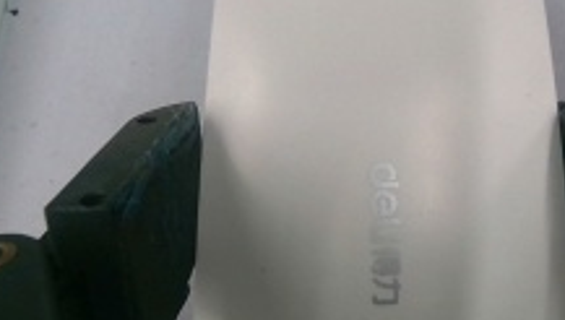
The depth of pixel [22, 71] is 16.3 centimetres.
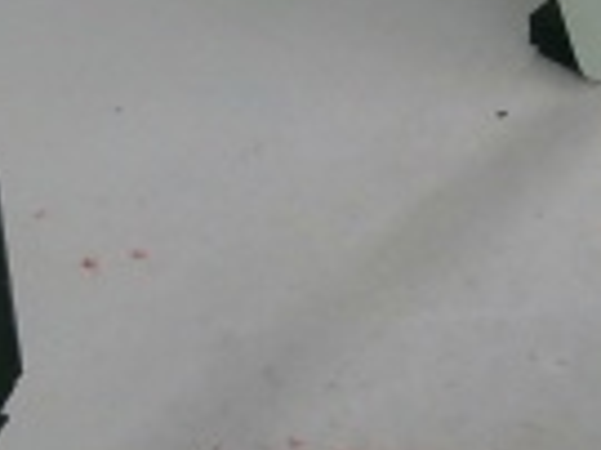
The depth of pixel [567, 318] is 19.7 centimetres.
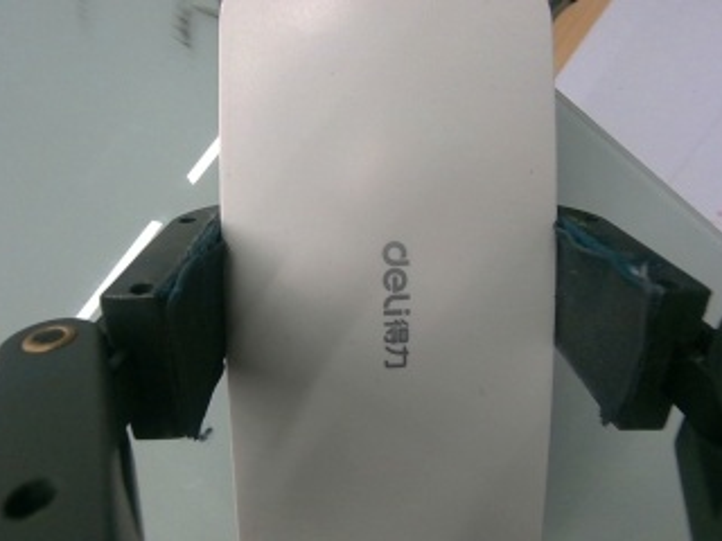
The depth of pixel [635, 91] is 31.9 centimetres.
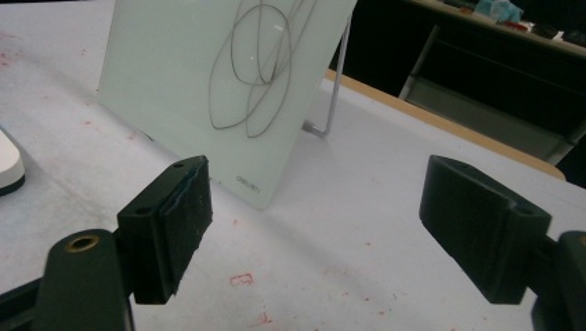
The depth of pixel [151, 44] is 26.2 centimetres.
